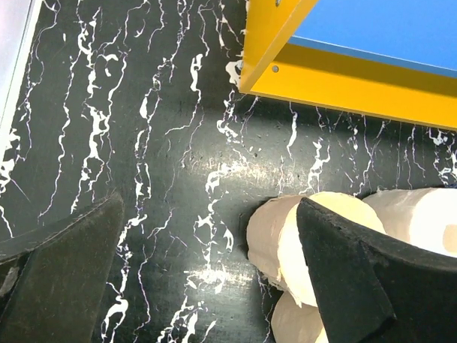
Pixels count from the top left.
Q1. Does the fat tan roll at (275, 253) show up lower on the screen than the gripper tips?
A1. yes

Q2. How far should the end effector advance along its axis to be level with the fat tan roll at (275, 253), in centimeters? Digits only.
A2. 3.1

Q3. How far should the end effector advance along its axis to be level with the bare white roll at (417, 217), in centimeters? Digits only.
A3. 6.9

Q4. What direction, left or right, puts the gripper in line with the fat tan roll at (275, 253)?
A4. right

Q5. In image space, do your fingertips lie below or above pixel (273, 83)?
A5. below

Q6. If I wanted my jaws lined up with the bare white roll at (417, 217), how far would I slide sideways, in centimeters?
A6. 21.1 to the right

